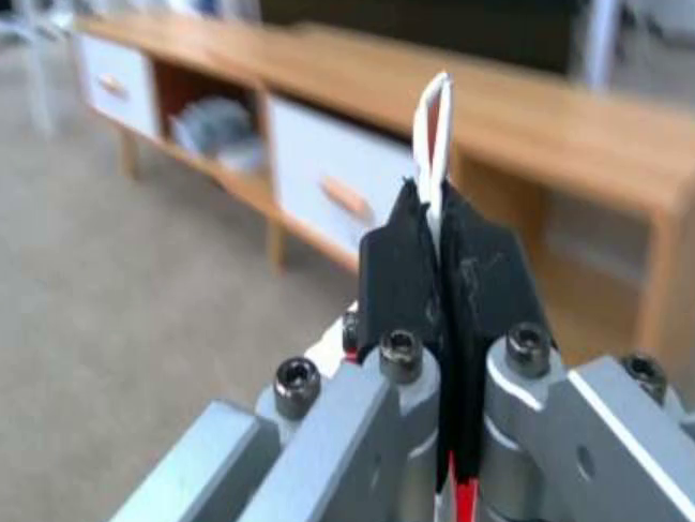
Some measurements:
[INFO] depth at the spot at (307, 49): 118.1 cm
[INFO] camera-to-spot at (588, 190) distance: 59.0 cm
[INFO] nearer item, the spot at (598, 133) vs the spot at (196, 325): the spot at (598, 133)
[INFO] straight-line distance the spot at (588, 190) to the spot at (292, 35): 90.9 cm
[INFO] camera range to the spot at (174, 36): 141.6 cm
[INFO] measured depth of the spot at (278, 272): 127.6 cm
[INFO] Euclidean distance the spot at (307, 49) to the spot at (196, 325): 52.0 cm
